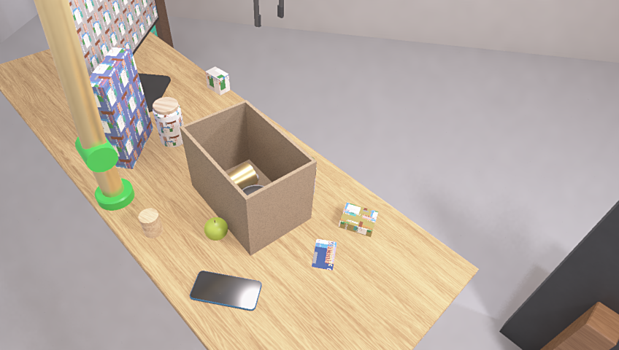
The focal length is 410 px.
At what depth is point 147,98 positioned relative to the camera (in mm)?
1448

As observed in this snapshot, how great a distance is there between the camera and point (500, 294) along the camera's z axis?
2033 mm

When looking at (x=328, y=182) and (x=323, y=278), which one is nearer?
(x=323, y=278)

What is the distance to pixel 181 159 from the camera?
126.5cm

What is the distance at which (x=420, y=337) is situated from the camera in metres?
0.921

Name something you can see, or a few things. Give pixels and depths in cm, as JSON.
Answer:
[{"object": "jar", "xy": [168, 121], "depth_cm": 121.8}, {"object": "box", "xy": [122, 105], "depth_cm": 112.2}, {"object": "card", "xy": [324, 254], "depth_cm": 105.6}]

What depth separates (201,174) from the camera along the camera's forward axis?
1065 millimetres

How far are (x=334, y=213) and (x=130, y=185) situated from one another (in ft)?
1.872

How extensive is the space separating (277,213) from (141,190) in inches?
17.09

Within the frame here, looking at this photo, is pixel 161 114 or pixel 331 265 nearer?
pixel 331 265

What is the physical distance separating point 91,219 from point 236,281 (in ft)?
5.169

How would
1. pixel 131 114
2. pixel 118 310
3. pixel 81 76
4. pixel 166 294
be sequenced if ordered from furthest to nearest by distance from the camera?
pixel 118 310
pixel 131 114
pixel 166 294
pixel 81 76

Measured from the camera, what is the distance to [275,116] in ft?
9.529

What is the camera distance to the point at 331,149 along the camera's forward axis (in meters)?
2.696

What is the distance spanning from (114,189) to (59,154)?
310 millimetres

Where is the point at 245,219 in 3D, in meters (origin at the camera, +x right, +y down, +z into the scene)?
(-0.147, 0.103, 0.945)

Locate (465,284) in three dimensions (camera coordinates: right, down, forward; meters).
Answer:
(0.387, 0.271, 1.022)

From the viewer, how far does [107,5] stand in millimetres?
1203
